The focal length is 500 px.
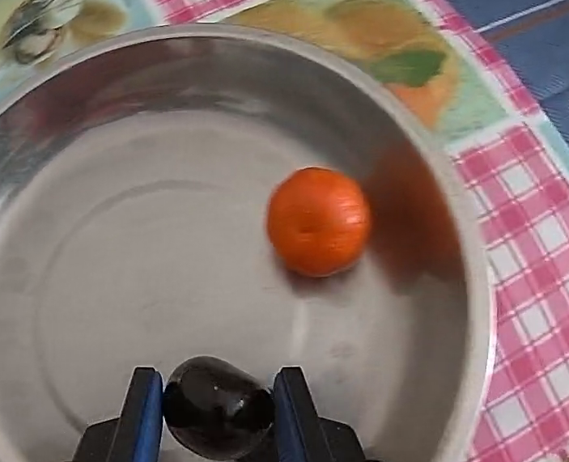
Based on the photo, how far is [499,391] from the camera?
165mm

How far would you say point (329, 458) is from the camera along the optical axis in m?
0.08

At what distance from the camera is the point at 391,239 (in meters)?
0.18

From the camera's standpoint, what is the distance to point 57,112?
0.20 metres

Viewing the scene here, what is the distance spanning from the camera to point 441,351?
0.502 ft

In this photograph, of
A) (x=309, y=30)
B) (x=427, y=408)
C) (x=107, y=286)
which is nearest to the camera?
(x=427, y=408)

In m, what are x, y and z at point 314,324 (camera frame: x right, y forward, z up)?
(0.011, 0.180, -0.034)

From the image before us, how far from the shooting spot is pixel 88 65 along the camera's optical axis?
0.644 feet

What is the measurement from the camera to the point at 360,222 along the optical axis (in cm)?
16.3

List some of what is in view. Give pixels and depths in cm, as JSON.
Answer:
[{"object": "dark plum", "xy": [217, 409], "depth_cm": 10.9}]

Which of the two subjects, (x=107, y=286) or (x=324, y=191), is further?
(x=107, y=286)

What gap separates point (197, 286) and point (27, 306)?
0.08m

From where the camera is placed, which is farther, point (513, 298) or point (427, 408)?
point (513, 298)

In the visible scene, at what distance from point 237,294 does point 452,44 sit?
0.512 ft

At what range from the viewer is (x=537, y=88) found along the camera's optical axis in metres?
0.21

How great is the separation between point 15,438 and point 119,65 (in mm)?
166

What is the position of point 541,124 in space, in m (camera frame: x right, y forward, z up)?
(0.118, 0.201, 0.049)

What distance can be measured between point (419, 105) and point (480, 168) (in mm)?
38
